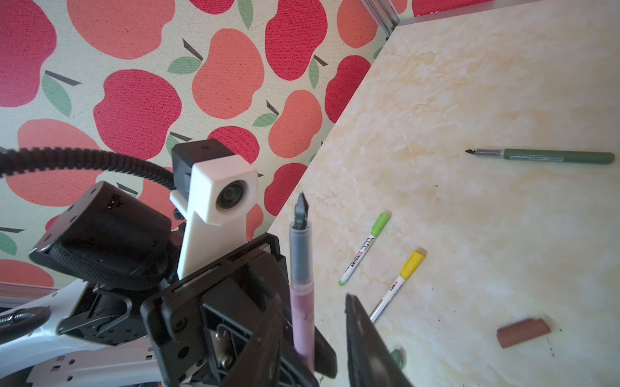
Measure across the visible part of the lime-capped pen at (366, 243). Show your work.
Real size: about 14.0 cm
Edge pixels: (339, 284), (386, 214)
Apparent size = sqrt((386 - 339)^2 + (284 - 214)^2) = 84 px
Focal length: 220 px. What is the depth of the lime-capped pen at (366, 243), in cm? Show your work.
Distance from the camera = focal length * real size / apparent size = 220 * 14.0 / 84 = 36.7 cm
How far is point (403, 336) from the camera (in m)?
0.28
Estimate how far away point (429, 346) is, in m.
0.26
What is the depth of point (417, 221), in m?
0.32
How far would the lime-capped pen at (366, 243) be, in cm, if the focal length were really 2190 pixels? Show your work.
Distance from the camera = focal length * real size / apparent size = 2190 * 14.0 / 84 = 365.0 cm
